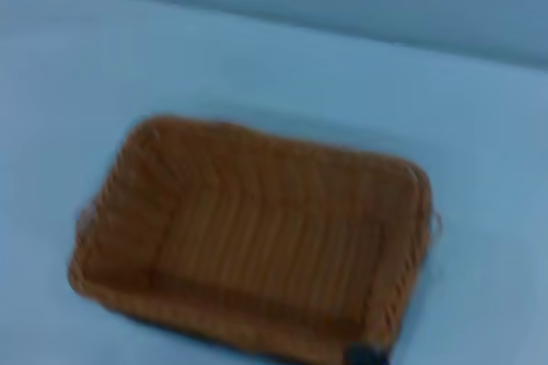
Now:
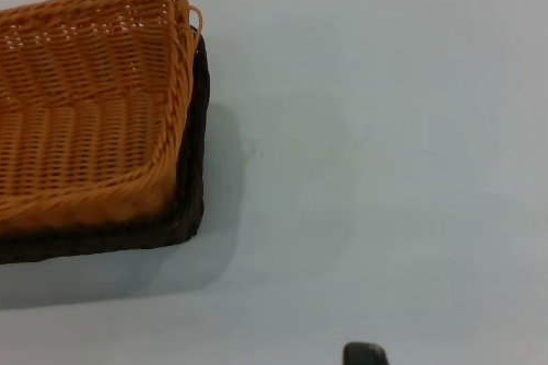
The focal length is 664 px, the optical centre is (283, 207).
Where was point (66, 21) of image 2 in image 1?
[320, 164]
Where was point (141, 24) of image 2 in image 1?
[381, 186]
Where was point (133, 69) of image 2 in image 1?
[361, 206]
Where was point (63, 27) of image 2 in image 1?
[316, 167]
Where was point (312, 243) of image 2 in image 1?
out of view
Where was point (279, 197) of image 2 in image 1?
[448, 357]
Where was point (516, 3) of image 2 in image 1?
out of view
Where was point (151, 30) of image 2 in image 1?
[388, 192]
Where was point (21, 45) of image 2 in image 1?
[277, 165]
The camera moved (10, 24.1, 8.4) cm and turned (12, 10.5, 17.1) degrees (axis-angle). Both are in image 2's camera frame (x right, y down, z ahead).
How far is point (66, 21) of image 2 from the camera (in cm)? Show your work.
Same point in image 1: (320, 164)
Lens distortion: small
Without the rotation = (320, 164) rotated by (-12, -10.5, -17.1) degrees = (205, 312)
Parallax in y = 312 - 21 = 291 px
Pixels from centre = 312 - 207 = 105 px
Depth = (focal length * move down - pixels from centre * move ahead) / parallax = (664 * 24.1 - 105 * 8.4) / 291 = (16002.4 - 882) / 291 = 15120.4 / 291 = 52.0 cm
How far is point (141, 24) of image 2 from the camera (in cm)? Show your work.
Same point in image 1: (381, 186)
Lens distortion: small
Without the rotation = (381, 186) rotated by (-12, -10.5, -17.1) degrees = (271, 314)
Parallax in y = 314 - 24 = 290 px
Pixels from centre = 314 - 207 = 107 px
Depth = (focal length * move down - pixels from centre * move ahead) / parallax = (664 * 24.1 - 107 * 8.4) / 290 = (16002.4 - 898.8) / 290 = 15103.6 / 290 = 52.1 cm
